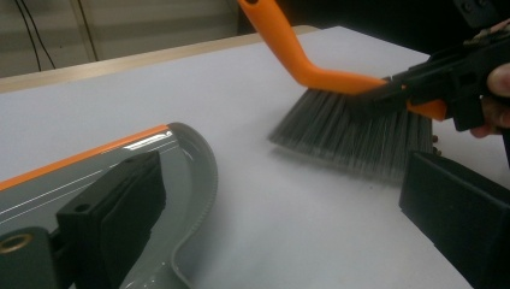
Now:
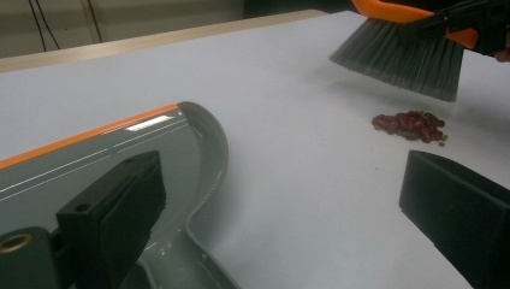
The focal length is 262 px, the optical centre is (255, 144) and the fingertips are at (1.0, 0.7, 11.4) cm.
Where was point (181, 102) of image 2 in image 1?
[171, 123]
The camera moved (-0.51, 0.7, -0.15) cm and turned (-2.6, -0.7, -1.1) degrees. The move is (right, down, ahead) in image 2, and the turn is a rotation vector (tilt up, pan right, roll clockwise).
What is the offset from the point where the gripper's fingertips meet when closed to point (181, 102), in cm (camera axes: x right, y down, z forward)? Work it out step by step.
Same point in image 1: (171, 123)
Lens distortion: small
Corrected for the turn = (171, 123) rotated by (2.6, 0.7, 1.1) degrees = (175, 110)
Parallax in y = 110 - 102 = 8 px, too small to triangulate
Depth ≈ 25.5 cm
Right of the camera = (x - centre x) * depth / focal length = (181 - 255) * 25.5 / 262 = -7.2 cm
Down from the camera = (y - centre y) * depth / focal length = (102 - 144) * 25.5 / 262 = -4.1 cm
From the fingertips = (right, down, depth) - fingertips = (-7.2, -4.1, 25.5) - (1.0, 0.7, 11.4) = (-8.2, -4.8, 14.1) cm
Between the fingers? no
